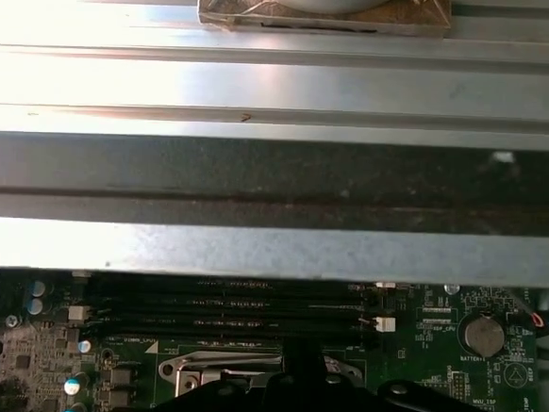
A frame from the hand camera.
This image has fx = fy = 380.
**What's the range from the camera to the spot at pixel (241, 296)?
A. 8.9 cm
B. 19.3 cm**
B

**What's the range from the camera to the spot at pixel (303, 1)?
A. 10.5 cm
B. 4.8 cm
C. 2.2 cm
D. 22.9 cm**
D

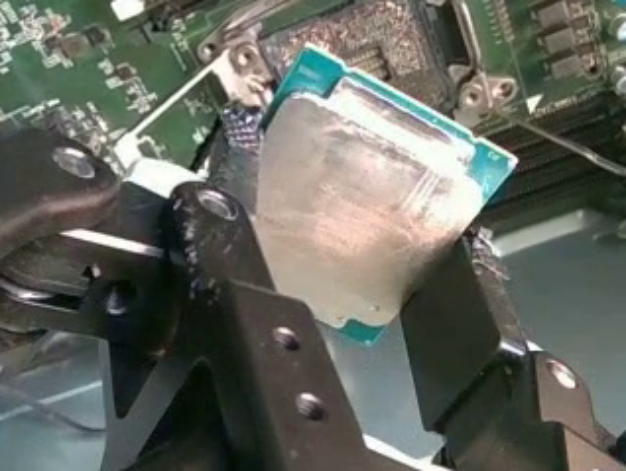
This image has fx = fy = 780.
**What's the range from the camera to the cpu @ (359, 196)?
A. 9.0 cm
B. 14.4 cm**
B

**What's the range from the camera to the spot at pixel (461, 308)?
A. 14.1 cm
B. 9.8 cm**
A

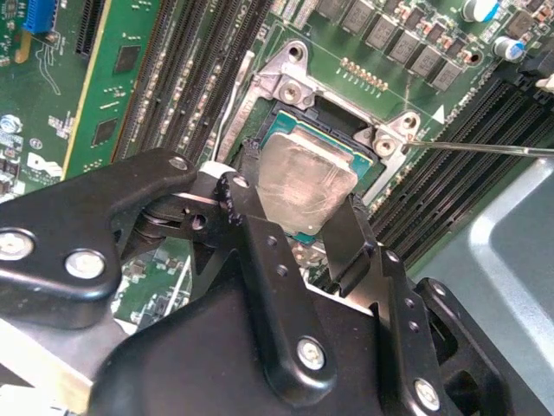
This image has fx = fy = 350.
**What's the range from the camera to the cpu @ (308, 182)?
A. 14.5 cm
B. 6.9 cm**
A

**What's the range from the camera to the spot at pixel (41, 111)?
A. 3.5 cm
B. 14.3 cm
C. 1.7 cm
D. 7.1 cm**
B

